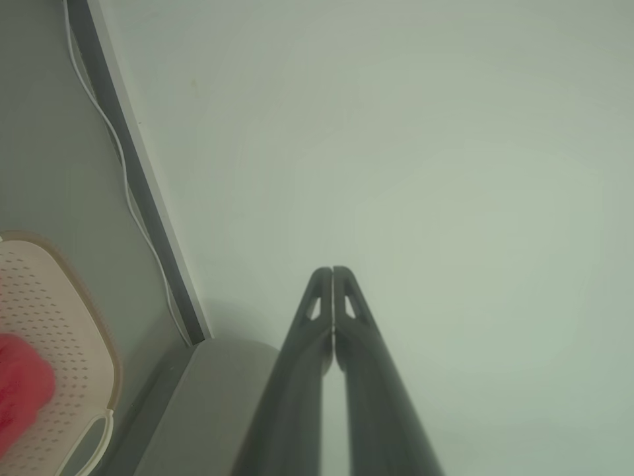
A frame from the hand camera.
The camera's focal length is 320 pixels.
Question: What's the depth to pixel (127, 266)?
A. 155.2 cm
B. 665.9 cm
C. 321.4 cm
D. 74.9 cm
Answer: D

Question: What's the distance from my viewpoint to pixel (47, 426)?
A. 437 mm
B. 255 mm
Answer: A

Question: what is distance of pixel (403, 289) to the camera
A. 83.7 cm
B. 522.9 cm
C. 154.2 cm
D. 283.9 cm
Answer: A

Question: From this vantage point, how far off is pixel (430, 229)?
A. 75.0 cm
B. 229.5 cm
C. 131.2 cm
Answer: A

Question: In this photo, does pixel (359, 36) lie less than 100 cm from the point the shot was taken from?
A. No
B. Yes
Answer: B

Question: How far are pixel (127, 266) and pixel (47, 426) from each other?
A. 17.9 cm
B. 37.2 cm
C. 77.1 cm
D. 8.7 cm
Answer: B

